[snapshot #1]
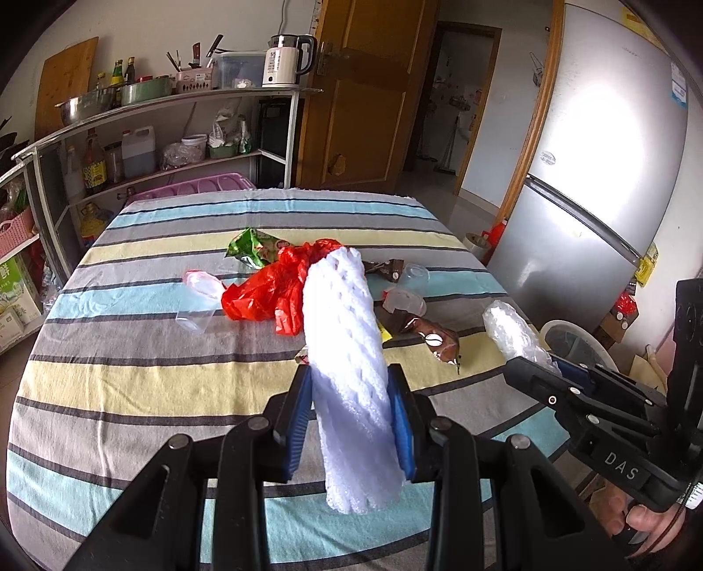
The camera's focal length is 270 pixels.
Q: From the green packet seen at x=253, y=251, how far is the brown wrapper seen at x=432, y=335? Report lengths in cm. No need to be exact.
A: The segment joining the green packet seen at x=253, y=251 and the brown wrapper seen at x=432, y=335 has a length of 18 centimetres.
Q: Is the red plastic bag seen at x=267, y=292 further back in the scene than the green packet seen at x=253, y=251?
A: no
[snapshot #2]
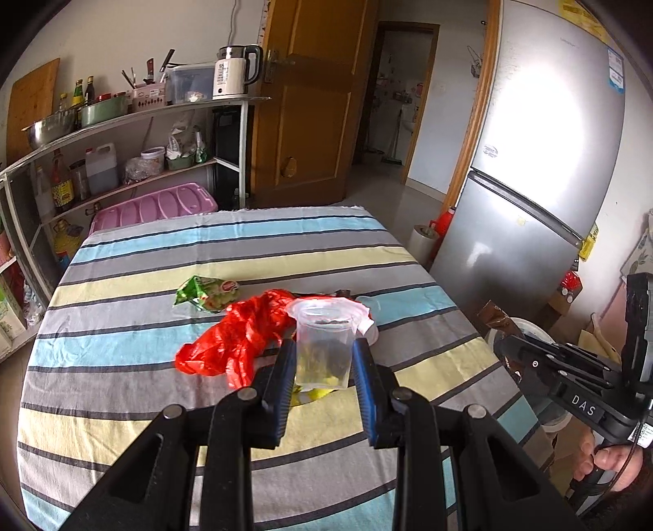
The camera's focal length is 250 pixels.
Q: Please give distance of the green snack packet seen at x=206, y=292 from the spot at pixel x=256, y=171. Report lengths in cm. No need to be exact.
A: Going straight from the green snack packet seen at x=206, y=292 to the spot at pixel x=256, y=171 covers 111 centimetres.
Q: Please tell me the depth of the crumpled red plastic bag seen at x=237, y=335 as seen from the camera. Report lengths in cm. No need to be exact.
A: The z-distance from the camera to the crumpled red plastic bag seen at x=237, y=335 is 19 centimetres.
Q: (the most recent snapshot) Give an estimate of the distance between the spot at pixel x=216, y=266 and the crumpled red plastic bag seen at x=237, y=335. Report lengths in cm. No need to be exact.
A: The distance of the spot at pixel x=216, y=266 from the crumpled red plastic bag seen at x=237, y=335 is about 15 centimetres.
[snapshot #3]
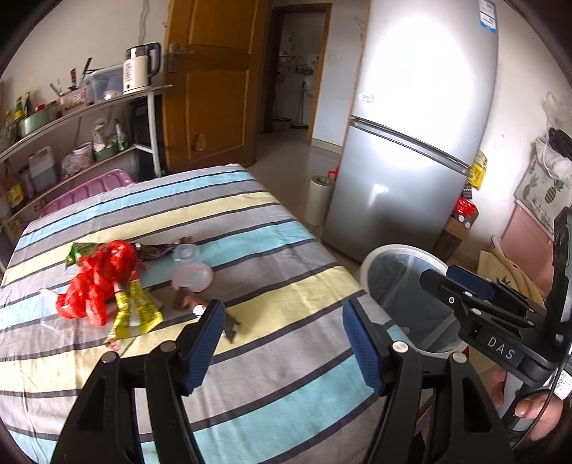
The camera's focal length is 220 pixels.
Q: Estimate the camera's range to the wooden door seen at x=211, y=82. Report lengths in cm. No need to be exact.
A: From the look of it, the wooden door seen at x=211, y=82 is 101 centimetres from the camera.
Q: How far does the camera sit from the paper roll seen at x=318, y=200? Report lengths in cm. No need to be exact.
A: From the viewpoint of this photo, the paper roll seen at x=318, y=200 is 110 centimetres away.
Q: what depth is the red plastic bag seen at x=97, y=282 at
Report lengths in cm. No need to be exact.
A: Measured from the camera, the red plastic bag seen at x=97, y=282 is 16 centimetres away.
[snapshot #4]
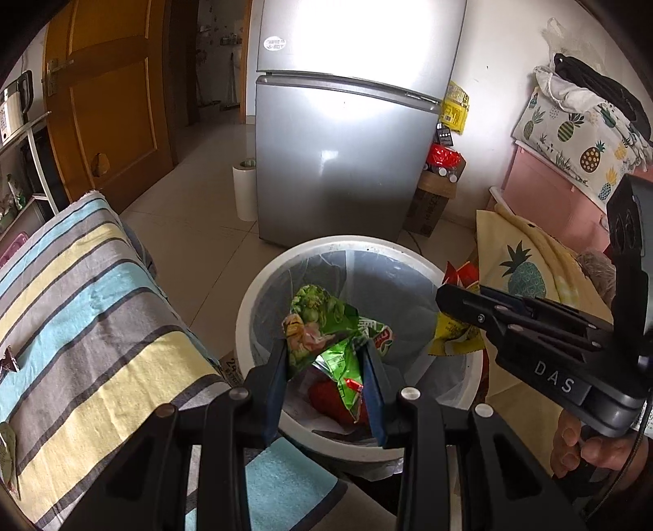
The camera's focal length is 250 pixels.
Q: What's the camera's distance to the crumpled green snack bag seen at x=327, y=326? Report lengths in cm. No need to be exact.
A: The camera's distance to the crumpled green snack bag seen at x=327, y=326 comes out to 12 centimetres.
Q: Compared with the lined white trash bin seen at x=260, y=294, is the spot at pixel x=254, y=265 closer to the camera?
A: no
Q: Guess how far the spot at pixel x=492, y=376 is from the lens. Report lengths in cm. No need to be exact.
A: The spot at pixel x=492, y=376 sits 40 centimetres from the camera.
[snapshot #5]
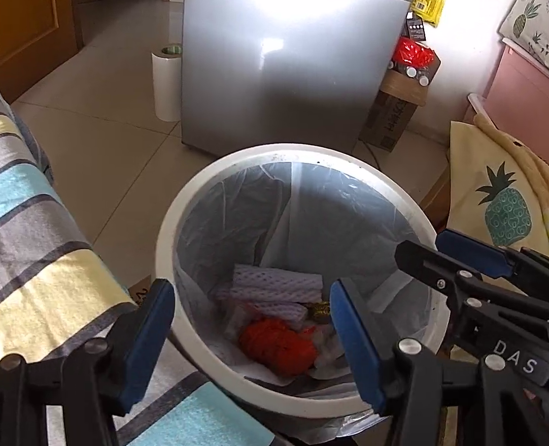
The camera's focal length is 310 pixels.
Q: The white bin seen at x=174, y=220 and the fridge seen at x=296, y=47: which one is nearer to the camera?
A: Of the white bin seen at x=174, y=220 and the fridge seen at x=296, y=47, nearest the camera position is the white bin.
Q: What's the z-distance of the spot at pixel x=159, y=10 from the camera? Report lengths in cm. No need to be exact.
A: The camera is separated from the spot at pixel x=159, y=10 by 175 centimetres.
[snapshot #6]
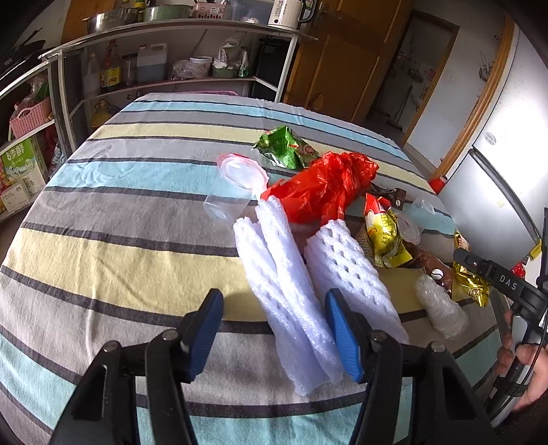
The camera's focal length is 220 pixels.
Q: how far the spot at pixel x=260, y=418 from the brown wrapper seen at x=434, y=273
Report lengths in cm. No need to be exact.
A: Taking depth into account, the spot at pixel x=260, y=418 and the brown wrapper seen at x=434, y=273 are 19 centimetres apart.
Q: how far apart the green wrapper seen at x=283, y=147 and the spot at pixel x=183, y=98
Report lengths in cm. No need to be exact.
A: The distance separating the green wrapper seen at x=283, y=147 and the spot at pixel x=183, y=98 is roughly 27 centimetres.
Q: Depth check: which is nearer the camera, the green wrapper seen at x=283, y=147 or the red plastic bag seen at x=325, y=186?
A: For the green wrapper seen at x=283, y=147 versus the red plastic bag seen at x=325, y=186, closer to the camera is the red plastic bag.
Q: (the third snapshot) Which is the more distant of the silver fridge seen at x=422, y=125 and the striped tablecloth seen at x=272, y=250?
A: Of the silver fridge seen at x=422, y=125 and the striped tablecloth seen at x=272, y=250, the camera is farther from the silver fridge.
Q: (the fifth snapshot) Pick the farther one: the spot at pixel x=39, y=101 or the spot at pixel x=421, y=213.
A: Of the spot at pixel x=39, y=101 and the spot at pixel x=421, y=213, the more remote from the camera is the spot at pixel x=39, y=101.
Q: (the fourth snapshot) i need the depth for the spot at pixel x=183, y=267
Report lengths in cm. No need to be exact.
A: The photo places the spot at pixel x=183, y=267 at a depth of 83 centimetres.
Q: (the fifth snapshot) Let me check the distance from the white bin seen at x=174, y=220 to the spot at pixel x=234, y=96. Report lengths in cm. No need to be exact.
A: The estimated distance from the spot at pixel x=234, y=96 to the white bin seen at x=174, y=220 is 58 centimetres.
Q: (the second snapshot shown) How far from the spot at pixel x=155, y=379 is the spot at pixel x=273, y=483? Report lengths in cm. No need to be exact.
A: Going straight from the spot at pixel x=273, y=483 to the spot at pixel x=155, y=379 covers 14 centimetres.
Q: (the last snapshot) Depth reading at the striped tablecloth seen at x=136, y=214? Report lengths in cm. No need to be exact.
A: Along the camera's viewing axis, the striped tablecloth seen at x=136, y=214 is 15 centimetres out.
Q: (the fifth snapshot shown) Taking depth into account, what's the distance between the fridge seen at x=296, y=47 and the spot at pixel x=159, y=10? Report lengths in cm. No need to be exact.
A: A string stretched from the fridge seen at x=296, y=47 to the spot at pixel x=159, y=10 would measure 185 centimetres.
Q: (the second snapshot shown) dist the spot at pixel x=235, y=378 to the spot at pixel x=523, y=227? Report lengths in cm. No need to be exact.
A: Straight-line distance, the spot at pixel x=235, y=378 to the spot at pixel x=523, y=227: 87 centimetres.
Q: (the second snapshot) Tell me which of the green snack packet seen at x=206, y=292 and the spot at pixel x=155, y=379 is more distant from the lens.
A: Of the green snack packet seen at x=206, y=292 and the spot at pixel x=155, y=379, the one with the larger depth is the green snack packet seen at x=206, y=292.
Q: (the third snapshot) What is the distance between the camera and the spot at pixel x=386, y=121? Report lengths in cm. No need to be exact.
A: Looking through the camera, the spot at pixel x=386, y=121 is about 61 centimetres away.
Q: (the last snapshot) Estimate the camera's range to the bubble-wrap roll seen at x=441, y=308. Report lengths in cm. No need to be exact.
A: The bubble-wrap roll seen at x=441, y=308 appears at a camera distance of 13 centimetres.
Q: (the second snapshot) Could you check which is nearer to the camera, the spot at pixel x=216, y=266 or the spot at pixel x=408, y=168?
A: When the spot at pixel x=216, y=266 and the spot at pixel x=408, y=168 are compared by distance to the camera, the closer is the spot at pixel x=216, y=266.
